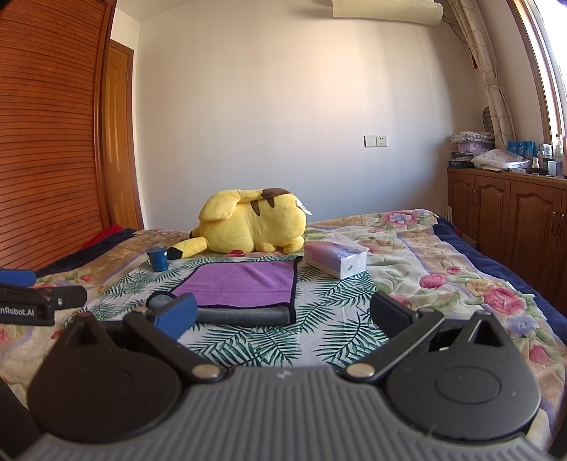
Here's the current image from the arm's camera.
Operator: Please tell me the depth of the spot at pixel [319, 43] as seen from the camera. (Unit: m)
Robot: 1.587 metres
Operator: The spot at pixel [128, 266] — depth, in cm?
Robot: 78.0 centimetres
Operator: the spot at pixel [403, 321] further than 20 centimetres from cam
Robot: No
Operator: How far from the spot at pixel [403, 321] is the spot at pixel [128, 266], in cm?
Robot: 90.6 centimetres
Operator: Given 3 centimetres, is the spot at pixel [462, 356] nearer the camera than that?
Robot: No
